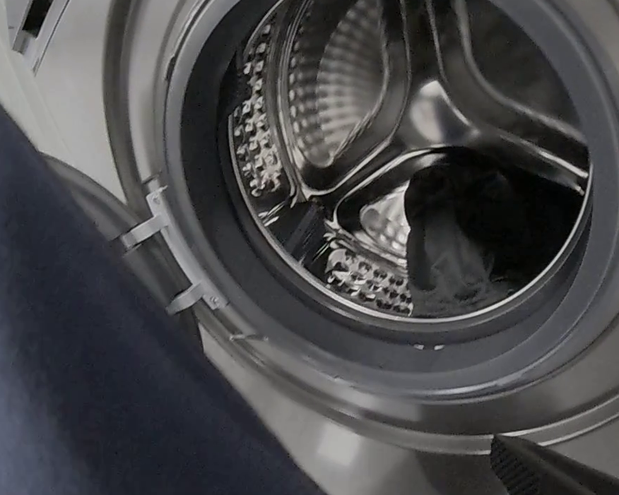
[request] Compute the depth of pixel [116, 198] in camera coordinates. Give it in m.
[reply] It's roughly 0.317 m from the lens.
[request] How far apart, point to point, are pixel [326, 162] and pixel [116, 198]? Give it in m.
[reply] ~0.336 m
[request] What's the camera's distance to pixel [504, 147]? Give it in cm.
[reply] 40.5 cm, roughly.
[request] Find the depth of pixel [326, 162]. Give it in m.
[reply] Roughly 0.567 m.
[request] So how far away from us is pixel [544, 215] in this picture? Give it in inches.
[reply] It's roughly 16.0 in from the lens.
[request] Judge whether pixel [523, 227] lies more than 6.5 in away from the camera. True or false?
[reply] True
